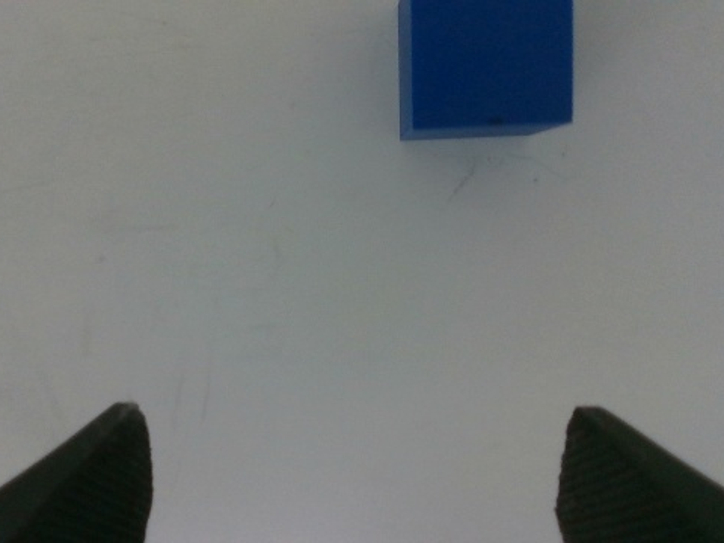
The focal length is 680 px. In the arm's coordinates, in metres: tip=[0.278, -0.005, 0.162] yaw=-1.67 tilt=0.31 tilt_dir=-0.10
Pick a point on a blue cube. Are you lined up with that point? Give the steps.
Blue cube: pixel (484, 47)
Going straight down, the gripper lands at: (332, 340)
Error right in the image ≈ 0.045 m
Error up in the image ≈ 0.099 m
Image right, in the arm's axes = (cos(yaw), sin(yaw)) = (cos(-1.67), sin(-1.67)) = (-0.099, -0.995)
Image up, in the arm's axes = (-sin(yaw), cos(yaw)) = (0.995, -0.099)
Move = error right * image right + error up * image up = 0.045 * (-0.099, -0.995) + 0.099 * (0.995, -0.099) = (0.094, -0.055) m
Goal = tip + move = (0.278, -0.005) + (0.094, -0.055) = (0.372, -0.060) m
Length of the move = sqrt(0.094^2 + (-0.055)^2) = 0.109 m
Lined up (within 0.02 m)? 0.109 >= 0.02, so no
